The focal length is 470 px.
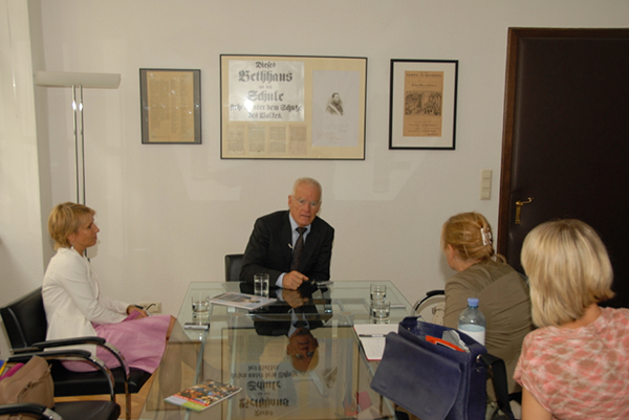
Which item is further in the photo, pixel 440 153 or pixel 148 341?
pixel 440 153

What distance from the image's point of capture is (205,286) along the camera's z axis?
8.66 ft

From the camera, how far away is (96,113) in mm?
3432

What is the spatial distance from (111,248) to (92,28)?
1.58 m

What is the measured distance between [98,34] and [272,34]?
1231mm

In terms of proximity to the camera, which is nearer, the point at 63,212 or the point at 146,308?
the point at 63,212

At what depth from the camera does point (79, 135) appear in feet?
11.2

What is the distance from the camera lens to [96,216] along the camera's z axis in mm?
3473

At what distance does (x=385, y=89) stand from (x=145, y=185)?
76.0 inches

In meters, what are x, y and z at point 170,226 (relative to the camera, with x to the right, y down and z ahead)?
(-1.08, 0.13, 3.55)

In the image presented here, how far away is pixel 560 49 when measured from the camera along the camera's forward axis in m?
3.55

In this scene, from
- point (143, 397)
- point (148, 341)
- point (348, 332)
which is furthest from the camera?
point (143, 397)

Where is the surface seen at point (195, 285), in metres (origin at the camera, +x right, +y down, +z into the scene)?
(-0.67, 0.43, 2.67)

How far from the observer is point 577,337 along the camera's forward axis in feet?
3.76

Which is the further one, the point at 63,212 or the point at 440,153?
the point at 440,153

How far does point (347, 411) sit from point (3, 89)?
10.1 feet

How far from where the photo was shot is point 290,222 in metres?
2.95

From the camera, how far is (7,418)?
1.53 metres

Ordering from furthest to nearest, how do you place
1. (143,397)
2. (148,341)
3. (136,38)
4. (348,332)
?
(136,38) → (143,397) → (148,341) → (348,332)

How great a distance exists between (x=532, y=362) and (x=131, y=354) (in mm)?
1835

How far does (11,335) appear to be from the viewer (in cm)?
201

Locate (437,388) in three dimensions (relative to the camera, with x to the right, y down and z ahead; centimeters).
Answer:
(32, 47, 125)

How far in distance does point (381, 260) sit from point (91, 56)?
260 cm
